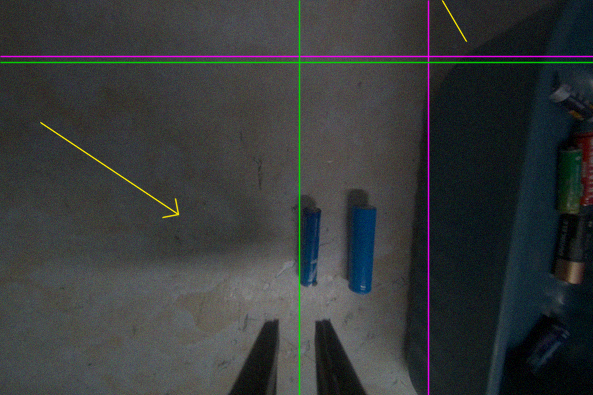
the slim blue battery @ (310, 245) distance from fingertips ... 42 millimetres
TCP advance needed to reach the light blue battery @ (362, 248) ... 42 millimetres
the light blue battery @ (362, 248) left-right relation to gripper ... right
